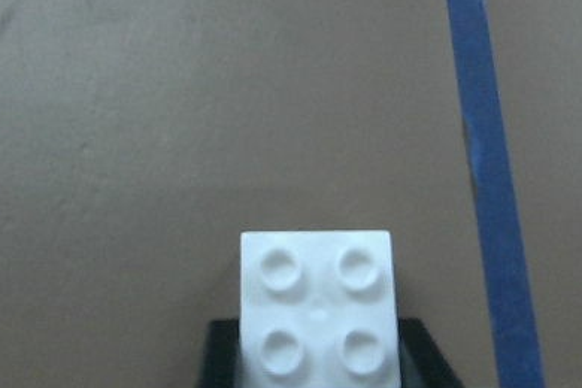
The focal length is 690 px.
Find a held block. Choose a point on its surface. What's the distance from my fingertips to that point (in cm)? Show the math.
Where the fingertips would meet: pixel (316, 364), depth: about 16.0 cm
Held block: pixel (321, 314), depth: about 14.3 cm
Ahead = object depth - fingertip depth = 14.3 - 16.0 = -1.7 cm
Right of the fingertips: about 0.0 cm
Down from the fingertips: about -1.6 cm
Total distance = sqrt(ahead^2 + right^2 + down^2) = sqrt((-1.7)^2 + 0.0^2 + (-1.6)^2) = 2.3 cm
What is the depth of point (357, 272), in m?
0.146
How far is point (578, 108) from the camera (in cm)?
17.5
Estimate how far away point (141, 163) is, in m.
0.174
